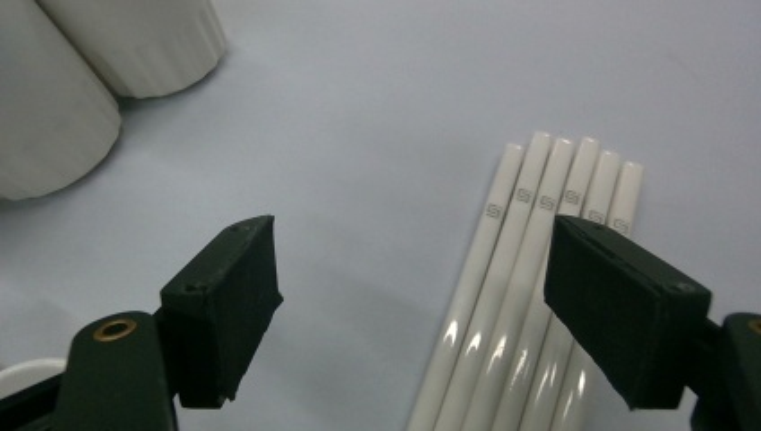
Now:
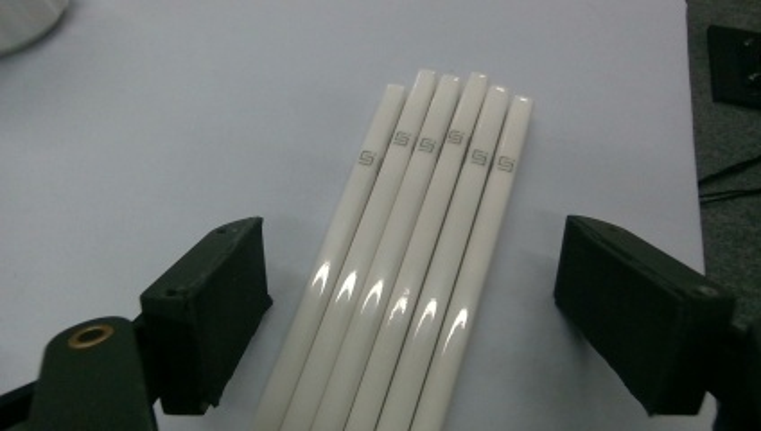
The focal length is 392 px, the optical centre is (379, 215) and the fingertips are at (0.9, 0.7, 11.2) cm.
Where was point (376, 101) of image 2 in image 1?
[496, 158]
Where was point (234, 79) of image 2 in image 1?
[366, 128]
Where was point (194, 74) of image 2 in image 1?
[331, 121]
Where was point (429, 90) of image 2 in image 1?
[545, 151]
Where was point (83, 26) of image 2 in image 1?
[234, 71]
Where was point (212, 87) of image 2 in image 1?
[348, 133]
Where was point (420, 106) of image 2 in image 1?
[538, 166]
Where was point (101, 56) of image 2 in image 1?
[250, 99]
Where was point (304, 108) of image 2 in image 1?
[430, 159]
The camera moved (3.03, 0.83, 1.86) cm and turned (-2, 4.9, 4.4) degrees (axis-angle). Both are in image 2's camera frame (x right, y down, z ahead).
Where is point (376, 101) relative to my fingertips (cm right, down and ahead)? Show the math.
Same point in image 1: (496, 158)
Lens distortion: small
With the camera's turn undone = (496, 158) rotated by (2, -4.9, -4.4) degrees = (456, 138)
Parallax in x = 456 - 376 = 80 px
Pixels from centre = 456 - 379 = 77 px
Depth = (focal length * move right - pixels from centre * move ahead) / parallax = (392 * 3.03 - 77 * 1.86) / 80 = (1187.76 - 143.22) / 80 = 1044.54 / 80 = 13.1 cm
Right of the camera = (x - centre x) * depth / focal length = (376 - 379) * 13.1 / 392 = -0.1 cm
Down from the camera = (y - centre y) * depth / focal length = (101 - 215) * 13.1 / 392 = -3.8 cm
Offset = (right, down, depth) - fingertips = (-0.1, -3.8, 13.1) - (0.9, 0.7, 11.2) = (-1.0, -4.5, 1.9) cm
Between the fingers? no
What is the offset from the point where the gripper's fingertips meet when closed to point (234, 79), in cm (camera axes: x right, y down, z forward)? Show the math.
Same point in image 1: (366, 128)
Lens distortion: small
With the camera's turn undone = (366, 128) rotated by (2, -4.9, -4.4) degrees = (325, 115)
Parallax in x = 325 - 234 = 91 px
Pixels from centre = 325 - 379 = -54 px
Depth = (focal length * move right - pixels from centre * move ahead) / parallax = (392 * 3.03 - (-54) * 1.86) / 91 = (1187.76 - (-100.44)) / 91 = 1288.2 / 91 = 14.2 cm
Right of the camera = (x - centre x) * depth / focal length = (234 - 379) * 14.2 / 392 = -5.3 cm
Down from the camera = (y - centre y) * depth / focal length = (79 - 215) * 14.2 / 392 = -4.9 cm
Offset = (right, down, depth) - fingertips = (-5.3, -4.9, 14.2) - (0.9, 0.7, 11.2) = (-6.2, -5.6, 3.0) cm
Between the fingers? no
